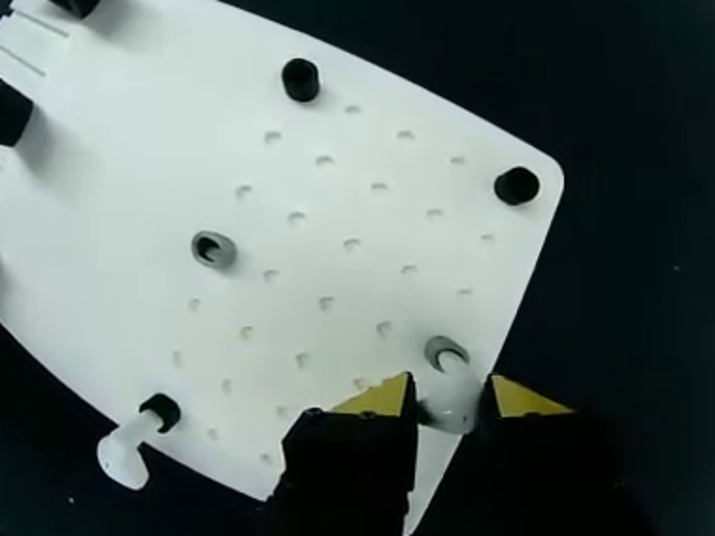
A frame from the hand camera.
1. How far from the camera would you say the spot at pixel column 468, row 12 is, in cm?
Looks like 13.5 centimeters.
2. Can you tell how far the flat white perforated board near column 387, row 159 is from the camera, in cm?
Close to 12.7 centimeters.
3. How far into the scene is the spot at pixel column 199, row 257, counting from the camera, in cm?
11.6 centimeters or so.
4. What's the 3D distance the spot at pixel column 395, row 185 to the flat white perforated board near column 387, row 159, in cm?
roughly 0.9 centimeters
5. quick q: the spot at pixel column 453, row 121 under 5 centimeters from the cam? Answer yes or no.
No
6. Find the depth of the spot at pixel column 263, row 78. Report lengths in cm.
About 12.5 centimeters.
